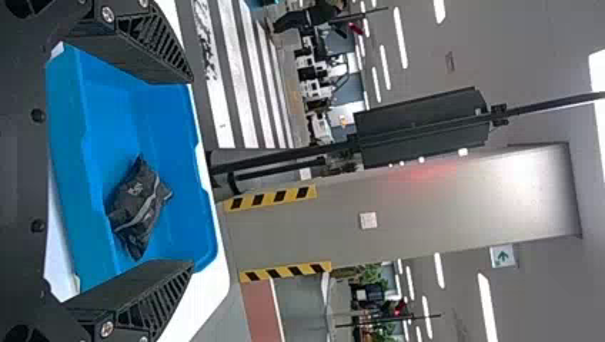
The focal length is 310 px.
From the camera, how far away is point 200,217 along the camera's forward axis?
54.1 centimetres

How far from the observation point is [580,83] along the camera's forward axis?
2.094 m

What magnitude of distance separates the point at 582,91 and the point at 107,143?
274.7 cm

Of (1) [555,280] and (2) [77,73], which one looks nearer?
(2) [77,73]

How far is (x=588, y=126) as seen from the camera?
2.079m

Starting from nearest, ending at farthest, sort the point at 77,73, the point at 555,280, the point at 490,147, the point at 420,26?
the point at 77,73, the point at 555,280, the point at 490,147, the point at 420,26

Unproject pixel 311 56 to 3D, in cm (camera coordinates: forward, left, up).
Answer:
(937.0, -13.4, 343.7)

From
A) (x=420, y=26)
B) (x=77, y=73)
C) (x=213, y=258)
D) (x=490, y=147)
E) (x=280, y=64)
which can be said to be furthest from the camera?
(x=280, y=64)

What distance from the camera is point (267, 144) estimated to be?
172.17 inches

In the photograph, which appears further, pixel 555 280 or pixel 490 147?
pixel 490 147

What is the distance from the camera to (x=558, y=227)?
2326mm

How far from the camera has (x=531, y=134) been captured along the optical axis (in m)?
2.713

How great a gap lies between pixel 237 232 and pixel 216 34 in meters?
2.014

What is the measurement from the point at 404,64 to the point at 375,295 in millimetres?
5773

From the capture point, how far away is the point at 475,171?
2.385m

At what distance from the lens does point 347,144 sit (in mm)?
1727

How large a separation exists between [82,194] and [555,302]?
3629 millimetres

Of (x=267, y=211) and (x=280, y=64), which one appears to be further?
(x=280, y=64)

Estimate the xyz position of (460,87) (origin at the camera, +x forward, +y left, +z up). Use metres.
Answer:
(4.085, -2.025, 1.088)

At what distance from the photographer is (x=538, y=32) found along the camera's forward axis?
2.411 m

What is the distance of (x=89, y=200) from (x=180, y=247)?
0.802 feet

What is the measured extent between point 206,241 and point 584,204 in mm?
2764

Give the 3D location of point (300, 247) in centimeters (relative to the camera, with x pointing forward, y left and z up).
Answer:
(257.6, 5.8, -64.8)
